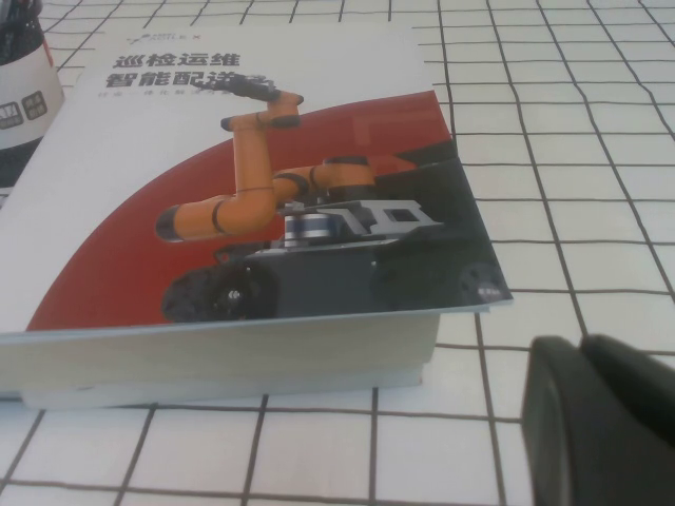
[request] Let me know how far beyond pixel (570, 388) pixel (94, 67) sits along the viewing direction. I need it in millimeters.
[reply] Estimated 307 mm.
[request] Which is the closer of the two, pixel (658, 250) or the book near (244, 190)?
[reply] The book near (244, 190) is nearer.
[request] At what distance from the camera does pixel (443, 426) appear in millimeters?
[reply] About 262 mm.
[request] Less than 400 mm between the lens and pixel (360, 433)?
[reply] yes
[request] Checking: how far is pixel (443, 426) from the book near (244, 190) in millimeters?
[reply] About 135 mm.
[request] Estimate the camera's range to pixel (246, 266). I need it in millimeters.
[reply] Maybe 251 mm.
[request] Let me know the depth of pixel (432, 220). I need it in millimeters.
[reply] Pixel (432, 220) sits about 268 mm away.
